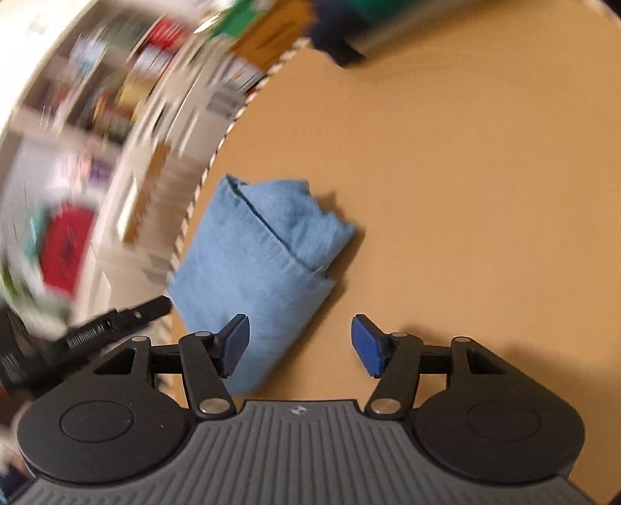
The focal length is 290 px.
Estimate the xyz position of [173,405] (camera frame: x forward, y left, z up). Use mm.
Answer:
(56, 32, -33)

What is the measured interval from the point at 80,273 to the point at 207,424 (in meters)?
1.34

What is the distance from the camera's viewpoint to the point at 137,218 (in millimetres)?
1012

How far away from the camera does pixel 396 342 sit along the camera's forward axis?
0.09 m

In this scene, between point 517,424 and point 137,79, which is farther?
point 137,79

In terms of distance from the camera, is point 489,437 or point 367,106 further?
point 367,106

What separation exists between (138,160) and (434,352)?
132.6 centimetres

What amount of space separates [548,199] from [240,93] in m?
1.50

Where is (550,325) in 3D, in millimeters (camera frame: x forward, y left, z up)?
(98, -112, -29)

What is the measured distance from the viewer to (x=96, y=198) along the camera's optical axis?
39.76 inches

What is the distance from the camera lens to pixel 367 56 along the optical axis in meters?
0.26

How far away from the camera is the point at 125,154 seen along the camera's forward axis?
1.00 meters

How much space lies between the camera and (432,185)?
17.0 centimetres

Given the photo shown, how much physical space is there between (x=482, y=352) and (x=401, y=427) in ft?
0.14

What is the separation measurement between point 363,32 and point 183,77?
124.8 cm

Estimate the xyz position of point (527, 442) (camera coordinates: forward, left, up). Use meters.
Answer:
(0.039, -0.046, -0.038)

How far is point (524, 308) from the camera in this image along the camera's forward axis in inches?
4.39

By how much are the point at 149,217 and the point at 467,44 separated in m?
1.21

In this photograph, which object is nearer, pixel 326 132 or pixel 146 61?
pixel 326 132

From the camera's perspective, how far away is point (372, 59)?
0.25 metres

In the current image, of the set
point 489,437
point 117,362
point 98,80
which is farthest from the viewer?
point 98,80

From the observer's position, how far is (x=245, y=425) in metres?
0.05

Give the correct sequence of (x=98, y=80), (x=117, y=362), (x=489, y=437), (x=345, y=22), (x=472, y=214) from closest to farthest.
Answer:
(x=489, y=437), (x=117, y=362), (x=472, y=214), (x=345, y=22), (x=98, y=80)
